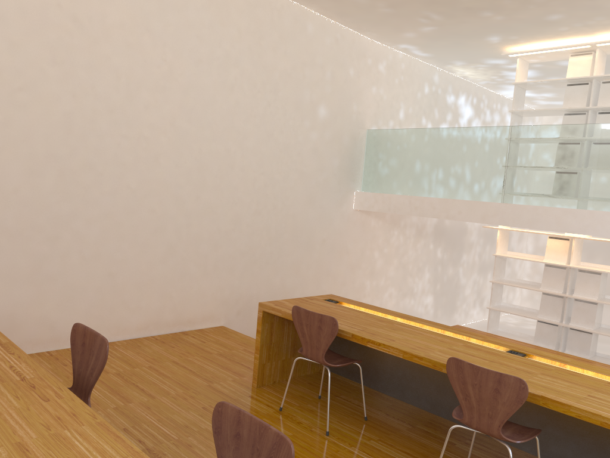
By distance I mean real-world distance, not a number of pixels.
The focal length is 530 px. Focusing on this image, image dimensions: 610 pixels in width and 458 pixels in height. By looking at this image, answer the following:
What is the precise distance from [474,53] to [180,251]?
4427 mm

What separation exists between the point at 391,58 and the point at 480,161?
2.05 m

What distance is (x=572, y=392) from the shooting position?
2401mm

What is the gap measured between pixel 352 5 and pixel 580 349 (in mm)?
4451

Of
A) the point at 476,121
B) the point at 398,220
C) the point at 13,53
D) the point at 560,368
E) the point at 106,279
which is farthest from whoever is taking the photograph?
the point at 476,121

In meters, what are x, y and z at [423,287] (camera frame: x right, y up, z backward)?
(1.77, -0.87, -7.85)

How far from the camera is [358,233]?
21.8 feet

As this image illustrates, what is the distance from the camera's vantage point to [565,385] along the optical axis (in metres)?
2.49

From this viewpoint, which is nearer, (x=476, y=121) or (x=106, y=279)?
(x=106, y=279)

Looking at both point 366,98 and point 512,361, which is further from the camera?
point 366,98

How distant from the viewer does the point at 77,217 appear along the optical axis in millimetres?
4160

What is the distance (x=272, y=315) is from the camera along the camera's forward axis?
12.3ft

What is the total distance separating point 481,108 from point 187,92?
5.42m

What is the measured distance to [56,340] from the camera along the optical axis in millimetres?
4152

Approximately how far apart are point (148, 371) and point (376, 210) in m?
3.37

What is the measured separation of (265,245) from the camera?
18.3 feet

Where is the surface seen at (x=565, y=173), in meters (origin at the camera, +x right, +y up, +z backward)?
(2.40, 0.51, -4.86)

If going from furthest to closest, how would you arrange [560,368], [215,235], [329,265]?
[329,265], [215,235], [560,368]

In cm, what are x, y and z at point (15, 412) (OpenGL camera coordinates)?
(-95, -60, -174)

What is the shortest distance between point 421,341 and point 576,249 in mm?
3767

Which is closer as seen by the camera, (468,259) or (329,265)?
(329,265)

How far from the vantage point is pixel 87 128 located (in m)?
4.14

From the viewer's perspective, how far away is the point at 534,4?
4.89 metres
